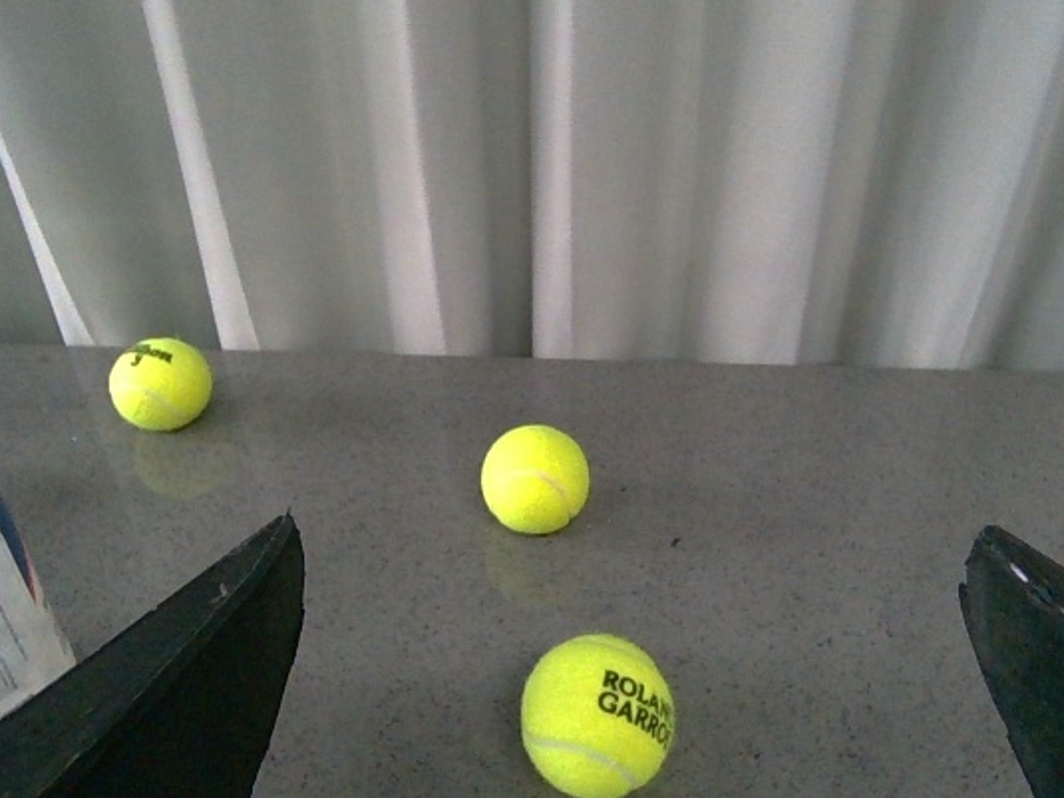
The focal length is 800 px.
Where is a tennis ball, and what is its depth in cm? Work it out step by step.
Pixel: (597, 709)
Opposite edges: (530, 753), (663, 681)
Size in pixels = sqrt((663 - 530)^2 + (753 - 681)^2) = 151 px
Real size: about 6.4 cm
Depth = focal length * real size / size in pixels = 800 * 6.4 / 151 = 33.9 cm
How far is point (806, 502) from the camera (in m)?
0.536
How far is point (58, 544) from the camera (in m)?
0.490
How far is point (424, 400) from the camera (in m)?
0.641
